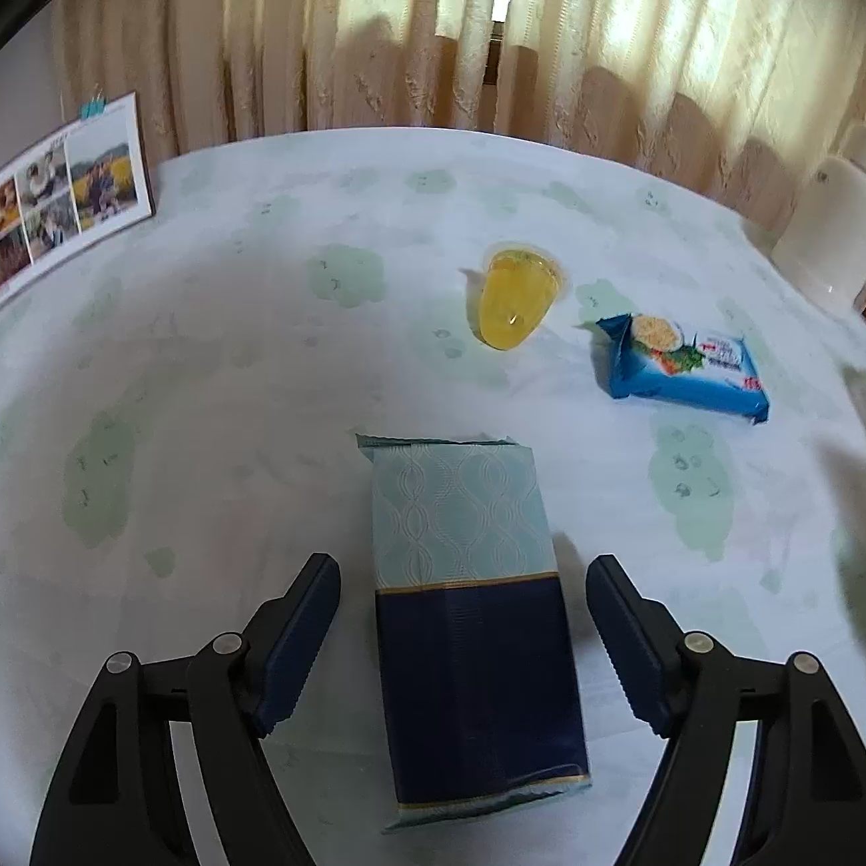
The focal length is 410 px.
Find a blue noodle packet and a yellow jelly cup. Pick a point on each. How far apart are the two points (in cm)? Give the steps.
Blue noodle packet: at (687, 363), depth ≈ 17.1 cm
Yellow jelly cup: at (513, 296), depth ≈ 17.4 cm
Difference in the image plane ≈ 8.8 cm
Depth difference = 17.4 − 17.1 = 0.3 cm
Straight-line distance = √(difference in the image plane² + depth difference²) = √(8.8² + 0.3²) = 8.8 cm
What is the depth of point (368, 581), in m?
0.12
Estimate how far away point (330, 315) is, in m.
0.19
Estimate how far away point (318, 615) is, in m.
0.09
